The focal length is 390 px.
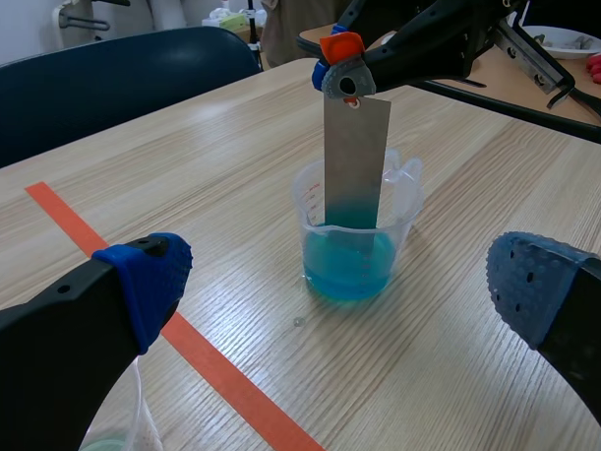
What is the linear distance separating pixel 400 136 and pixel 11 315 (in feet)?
1.661

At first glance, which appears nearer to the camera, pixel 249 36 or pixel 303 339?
pixel 303 339

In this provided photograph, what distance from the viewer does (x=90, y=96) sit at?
0.555 m

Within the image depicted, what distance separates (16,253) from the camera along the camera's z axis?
0.353 metres

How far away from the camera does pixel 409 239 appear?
1.190 ft

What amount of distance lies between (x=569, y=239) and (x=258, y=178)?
0.323 meters

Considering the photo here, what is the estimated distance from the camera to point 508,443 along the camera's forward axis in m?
0.226

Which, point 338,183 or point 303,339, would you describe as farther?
point 303,339

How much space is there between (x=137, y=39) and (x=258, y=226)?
1.388 feet

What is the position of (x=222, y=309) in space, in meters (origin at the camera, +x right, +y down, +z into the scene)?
(-0.061, 0.066, 0.304)

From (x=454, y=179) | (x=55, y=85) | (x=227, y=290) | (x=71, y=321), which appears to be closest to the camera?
(x=71, y=321)

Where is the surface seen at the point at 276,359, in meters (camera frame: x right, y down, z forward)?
(-0.017, 0.095, 0.270)

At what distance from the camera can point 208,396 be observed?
0.251 metres

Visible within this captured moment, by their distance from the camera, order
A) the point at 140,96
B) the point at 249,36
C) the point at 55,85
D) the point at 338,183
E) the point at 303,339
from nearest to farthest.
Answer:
the point at 338,183 < the point at 303,339 < the point at 55,85 < the point at 140,96 < the point at 249,36

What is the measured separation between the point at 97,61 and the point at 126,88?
51 mm

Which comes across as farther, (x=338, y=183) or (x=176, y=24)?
(x=176, y=24)

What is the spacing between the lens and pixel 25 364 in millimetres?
63

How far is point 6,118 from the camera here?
19.34 inches

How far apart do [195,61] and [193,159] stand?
0.831ft

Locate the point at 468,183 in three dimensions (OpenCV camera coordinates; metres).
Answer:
(0.190, -0.047, 0.432)

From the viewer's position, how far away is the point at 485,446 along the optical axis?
0.737 feet

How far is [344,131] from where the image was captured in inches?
9.13

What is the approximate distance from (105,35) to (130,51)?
1.948 meters
